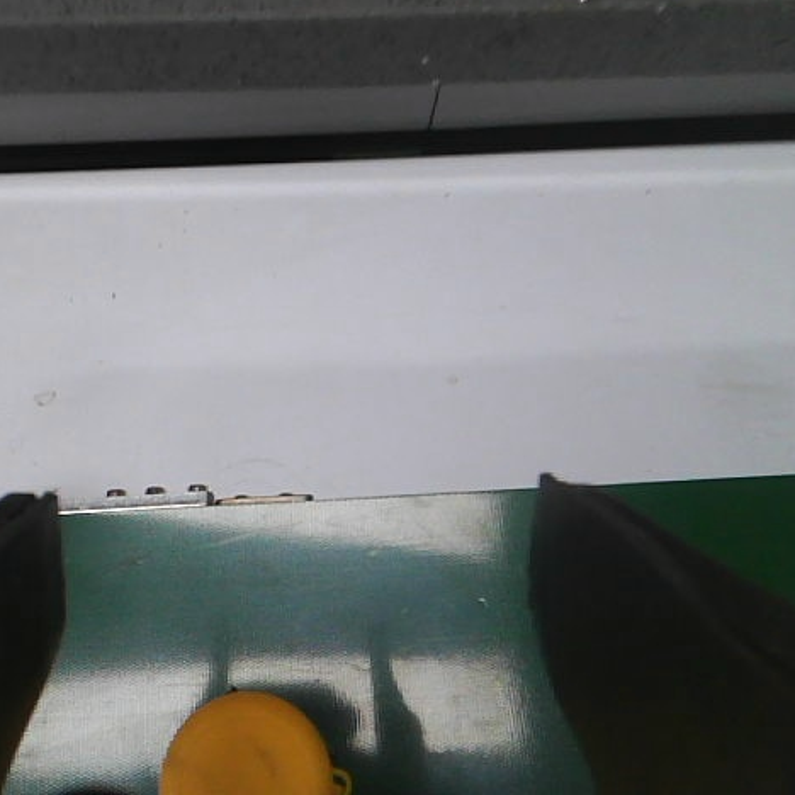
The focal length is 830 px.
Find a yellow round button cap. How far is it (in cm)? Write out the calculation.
Position in the image: (253, 749)
Opposite edges: (172, 742), (325, 742)
Size in pixels = 325 - 172 = 153 px
Real size ≈ 3.9 cm
Distance from the camera = focal length × real size / size in pixels = 830 × 3.9 / 153 = 21.2 cm
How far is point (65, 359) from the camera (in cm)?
37.2
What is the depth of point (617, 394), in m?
0.360
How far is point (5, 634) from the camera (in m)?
0.092
